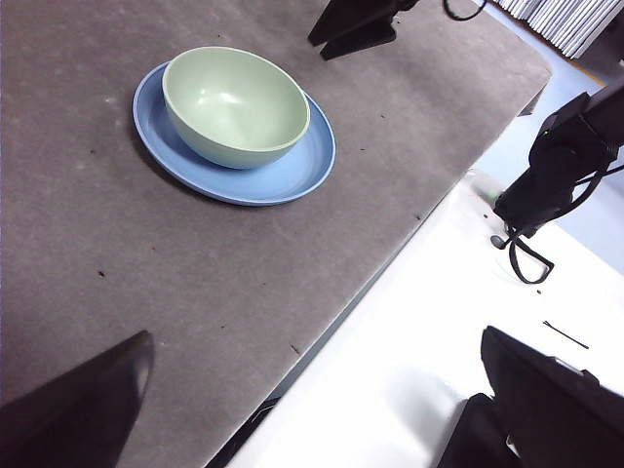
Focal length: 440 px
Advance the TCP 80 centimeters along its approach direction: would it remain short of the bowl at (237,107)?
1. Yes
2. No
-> 2
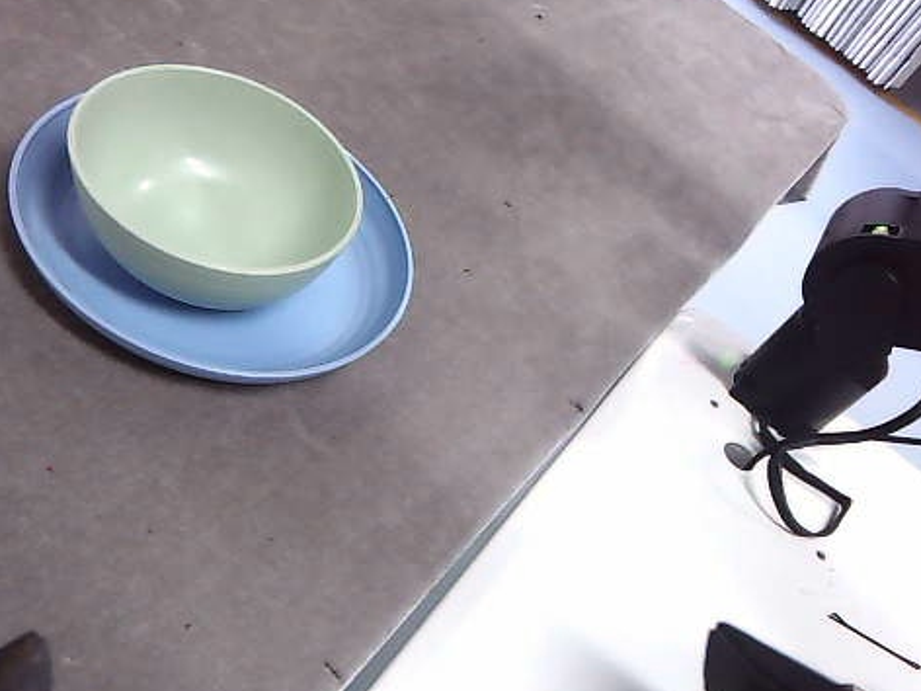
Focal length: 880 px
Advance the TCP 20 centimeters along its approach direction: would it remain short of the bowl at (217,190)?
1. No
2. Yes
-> 2
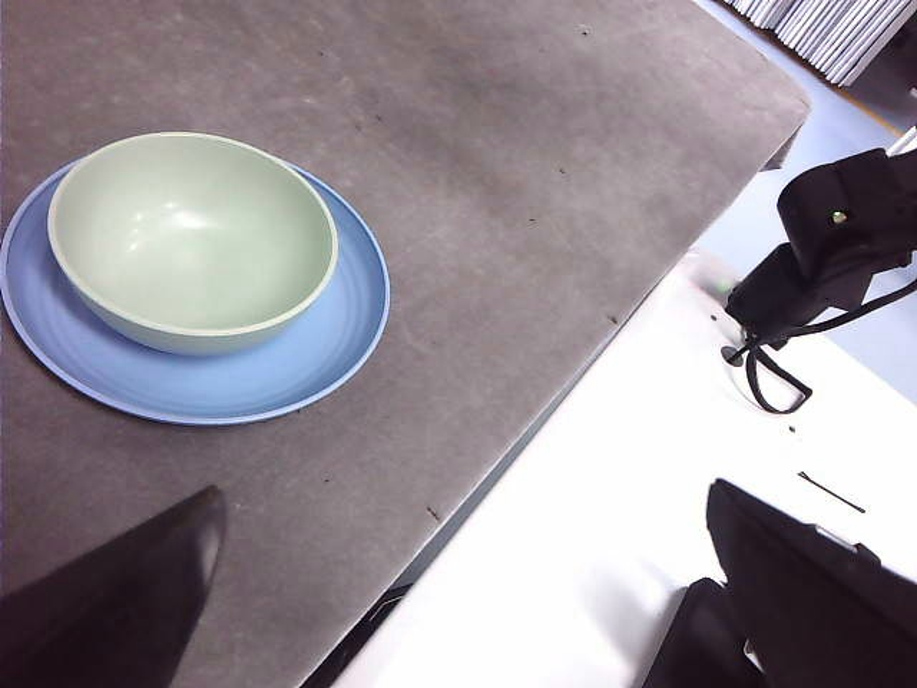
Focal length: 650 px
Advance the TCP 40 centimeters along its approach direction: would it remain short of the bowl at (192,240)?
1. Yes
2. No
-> 2
